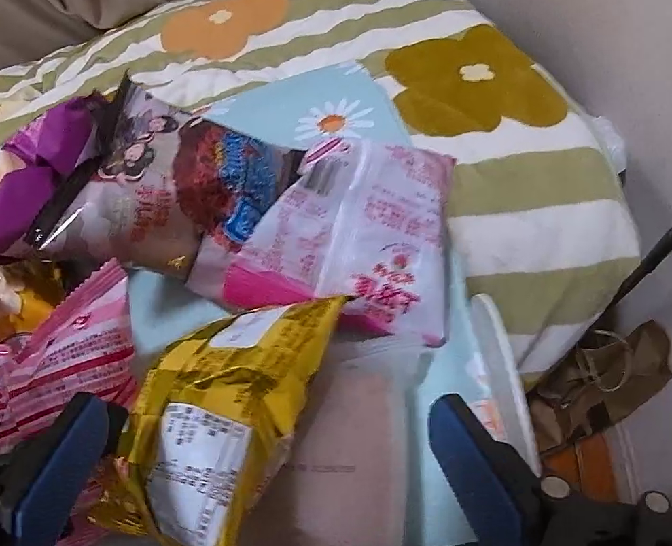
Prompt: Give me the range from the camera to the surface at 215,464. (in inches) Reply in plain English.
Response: Relative to the camera, the surface at 215,464 sits at a depth of 3.8 inches.

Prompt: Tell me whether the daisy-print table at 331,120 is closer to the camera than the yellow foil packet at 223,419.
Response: no

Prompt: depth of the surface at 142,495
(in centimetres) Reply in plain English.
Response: The distance from the camera to the surface at 142,495 is 10.0 centimetres.

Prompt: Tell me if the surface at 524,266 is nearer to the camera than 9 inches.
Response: no

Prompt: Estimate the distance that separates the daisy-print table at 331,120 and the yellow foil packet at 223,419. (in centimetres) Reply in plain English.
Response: In the real scene, the daisy-print table at 331,120 and the yellow foil packet at 223,419 are separated by 21.7 centimetres, point to point.

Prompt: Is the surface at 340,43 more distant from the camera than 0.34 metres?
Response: yes

